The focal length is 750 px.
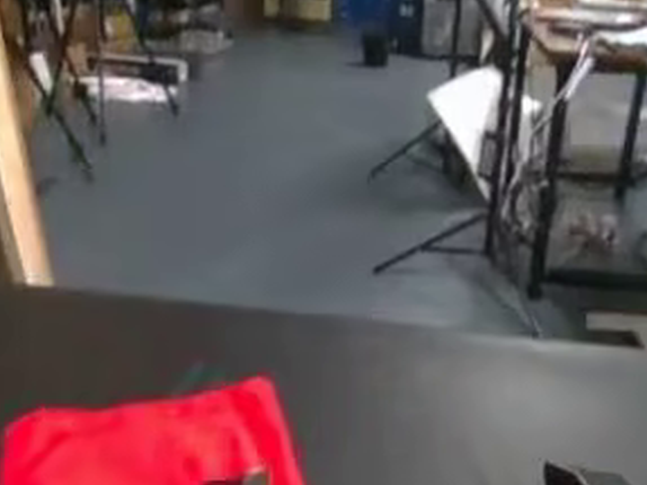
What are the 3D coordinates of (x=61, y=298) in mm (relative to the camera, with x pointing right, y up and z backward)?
(-188, -42, -548)

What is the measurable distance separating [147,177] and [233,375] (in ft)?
9.606

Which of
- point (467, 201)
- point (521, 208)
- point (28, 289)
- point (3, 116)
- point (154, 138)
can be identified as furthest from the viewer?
point (154, 138)

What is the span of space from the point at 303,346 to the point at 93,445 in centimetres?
15.1

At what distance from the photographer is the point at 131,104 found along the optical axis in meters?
4.324

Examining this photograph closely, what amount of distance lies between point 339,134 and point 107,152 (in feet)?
3.774

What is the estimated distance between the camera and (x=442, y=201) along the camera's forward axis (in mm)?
3036

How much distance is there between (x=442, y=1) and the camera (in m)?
5.840

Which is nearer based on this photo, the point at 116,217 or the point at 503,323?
the point at 503,323

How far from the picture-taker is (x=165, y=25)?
568.3 centimetres

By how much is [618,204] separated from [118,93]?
2861 mm

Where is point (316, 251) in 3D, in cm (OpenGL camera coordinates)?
(-1.8, -3.5, -258.5)

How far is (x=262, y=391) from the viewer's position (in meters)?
0.426

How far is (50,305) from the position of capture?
1.765ft

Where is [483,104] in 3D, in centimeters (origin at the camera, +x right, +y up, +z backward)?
(67.7, 57.2, -314.1)

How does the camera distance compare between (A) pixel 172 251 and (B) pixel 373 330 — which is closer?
(B) pixel 373 330

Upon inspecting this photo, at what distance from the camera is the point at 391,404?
429mm

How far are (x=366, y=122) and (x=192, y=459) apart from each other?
3.822 m

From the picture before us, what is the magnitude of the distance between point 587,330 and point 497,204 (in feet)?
1.505

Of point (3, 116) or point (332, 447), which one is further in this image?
point (3, 116)

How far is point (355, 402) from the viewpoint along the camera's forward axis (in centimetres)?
43.2

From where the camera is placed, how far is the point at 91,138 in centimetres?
376.8

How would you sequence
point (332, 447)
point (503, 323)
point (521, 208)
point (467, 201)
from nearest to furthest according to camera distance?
1. point (332, 447)
2. point (503, 323)
3. point (521, 208)
4. point (467, 201)
